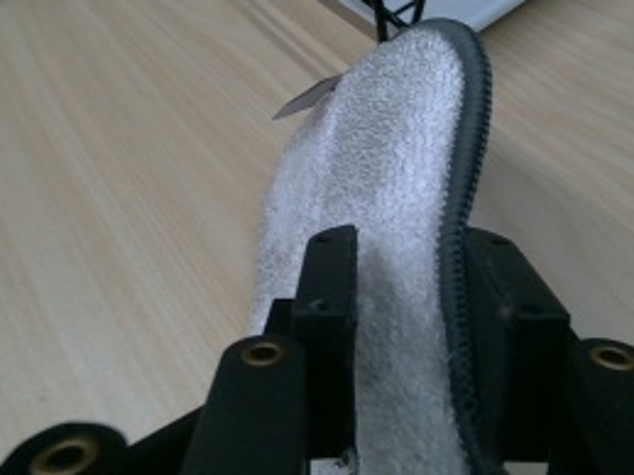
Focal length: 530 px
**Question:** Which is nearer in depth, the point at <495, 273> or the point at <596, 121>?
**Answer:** point at <495, 273>

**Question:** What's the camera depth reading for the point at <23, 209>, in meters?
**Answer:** 0.222

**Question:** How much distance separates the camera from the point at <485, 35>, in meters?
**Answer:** 0.224

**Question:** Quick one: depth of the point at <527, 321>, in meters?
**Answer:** 0.069

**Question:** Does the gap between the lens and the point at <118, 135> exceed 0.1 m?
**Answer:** yes

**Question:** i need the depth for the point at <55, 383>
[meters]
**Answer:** 0.178

